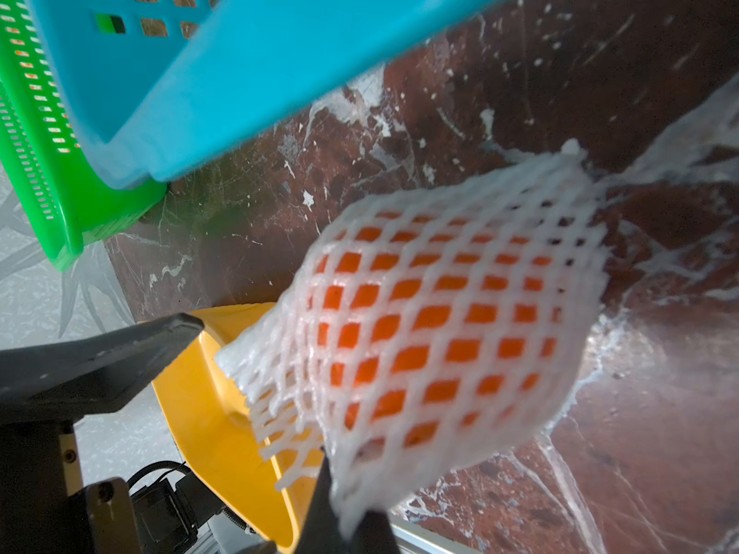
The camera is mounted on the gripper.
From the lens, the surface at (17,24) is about 7.8 inches away.
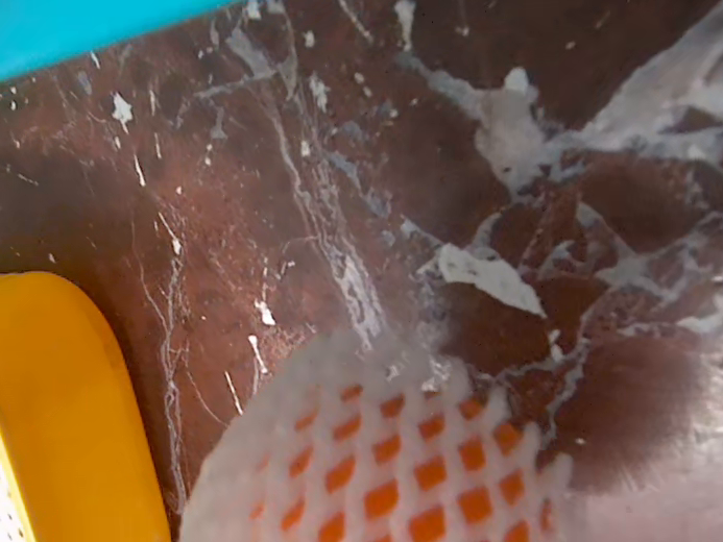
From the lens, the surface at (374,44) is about 6.9 inches away.
